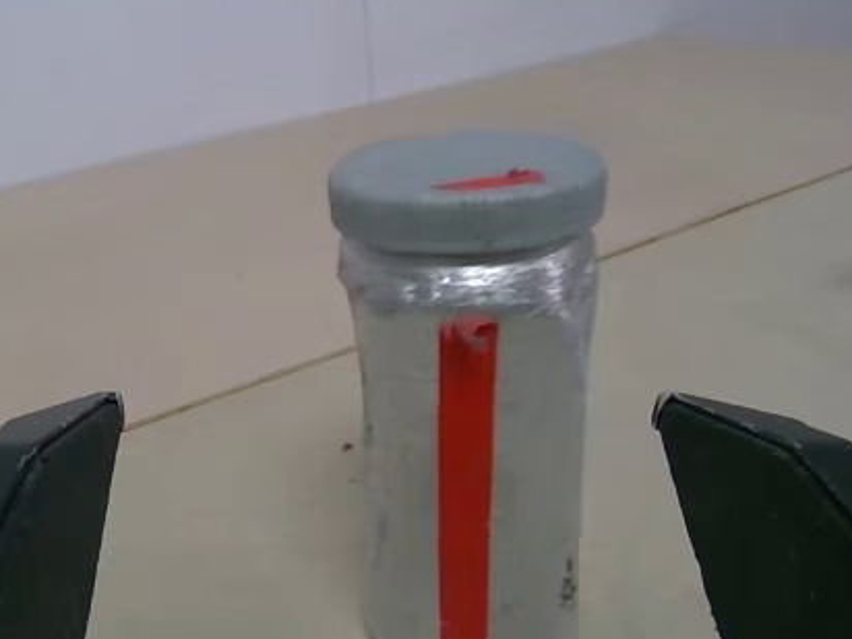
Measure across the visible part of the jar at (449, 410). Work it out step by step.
True size ≈ 4.3 cm
Edges: (364, 410), (584, 410)
Apparent size = 584 - 364 = 220 px
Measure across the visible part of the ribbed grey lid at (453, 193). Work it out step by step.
True size ≈ 4.8 cm
Edges: (329, 193), (604, 193)
Apparent size = 604 - 329 = 275 px
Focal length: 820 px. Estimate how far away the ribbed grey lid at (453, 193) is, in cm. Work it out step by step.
Distance from the camera = focal length × true size / apparent size = 820 × 4.8 / 275 = 14.3 cm
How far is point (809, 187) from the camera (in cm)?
42.2
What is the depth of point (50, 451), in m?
0.078
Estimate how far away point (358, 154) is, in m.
0.162
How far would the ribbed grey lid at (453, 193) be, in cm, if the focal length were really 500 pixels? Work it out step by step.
Distance from the camera = focal length × true size / apparent size = 500 × 4.8 / 275 = 8.7 cm
